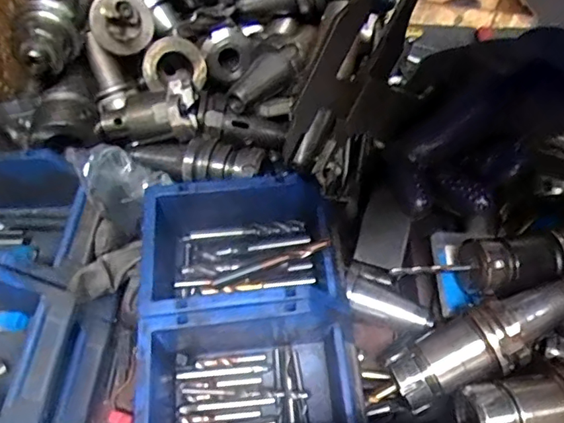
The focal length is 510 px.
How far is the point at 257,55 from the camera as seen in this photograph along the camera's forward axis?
532 millimetres

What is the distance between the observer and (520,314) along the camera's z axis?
385mm

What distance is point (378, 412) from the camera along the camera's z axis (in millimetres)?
414

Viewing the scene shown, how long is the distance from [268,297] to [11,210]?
0.913 feet

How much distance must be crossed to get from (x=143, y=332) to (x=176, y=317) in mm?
24

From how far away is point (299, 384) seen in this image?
15.11 inches

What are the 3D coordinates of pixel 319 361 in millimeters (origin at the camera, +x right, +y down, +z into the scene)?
(30, 118, 393)

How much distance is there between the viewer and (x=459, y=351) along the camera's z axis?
0.39 meters

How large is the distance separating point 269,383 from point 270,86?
291 millimetres

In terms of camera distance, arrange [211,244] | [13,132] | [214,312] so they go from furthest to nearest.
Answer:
[13,132] > [211,244] > [214,312]

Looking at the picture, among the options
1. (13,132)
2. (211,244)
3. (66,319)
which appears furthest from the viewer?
(13,132)

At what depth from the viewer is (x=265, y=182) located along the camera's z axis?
1.299 ft

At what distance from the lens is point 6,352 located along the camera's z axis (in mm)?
400

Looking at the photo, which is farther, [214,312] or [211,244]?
[211,244]

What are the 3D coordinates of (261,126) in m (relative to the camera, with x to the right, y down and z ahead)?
(-0.021, -0.088, 0.529)

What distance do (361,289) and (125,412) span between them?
0.23m

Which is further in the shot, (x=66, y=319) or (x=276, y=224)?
(x=276, y=224)

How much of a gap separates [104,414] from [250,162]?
256 mm

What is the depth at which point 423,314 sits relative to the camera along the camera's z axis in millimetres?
428

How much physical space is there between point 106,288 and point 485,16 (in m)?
1.19

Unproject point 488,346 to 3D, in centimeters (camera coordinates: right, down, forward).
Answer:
(16.0, 10.5, 38.3)

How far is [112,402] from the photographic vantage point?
0.44 metres
